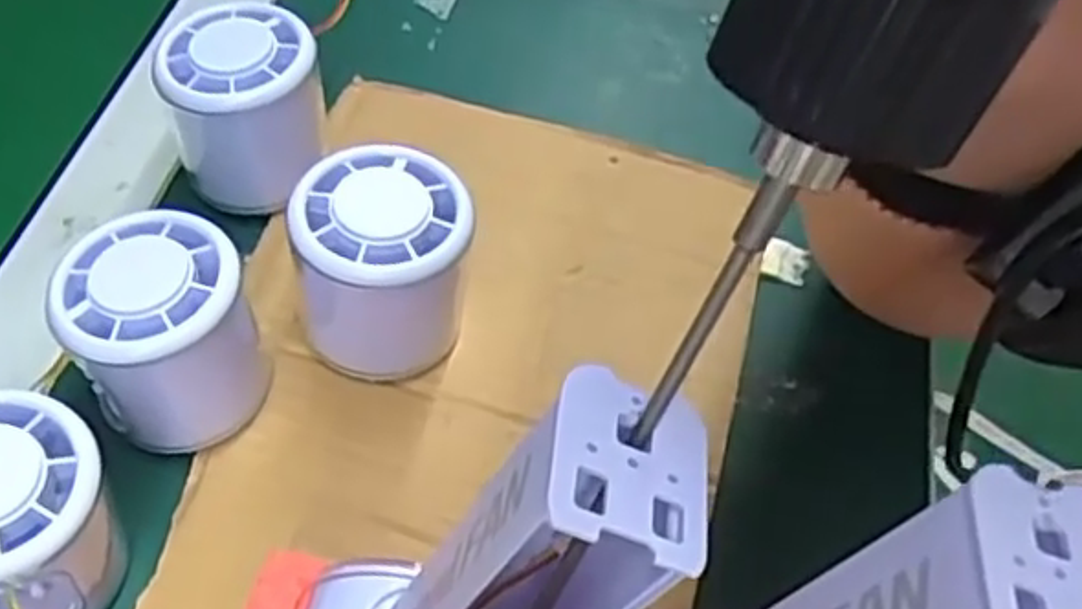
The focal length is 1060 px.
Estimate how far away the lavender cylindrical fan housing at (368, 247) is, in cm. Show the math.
Edges: (379, 143), (379, 381)
True size: about 7.8 cm
Apparent size = 381 - 143 = 238 px
Distance = focal length * true size / apparent size = 1060 * 7.8 / 238 = 34.7 cm
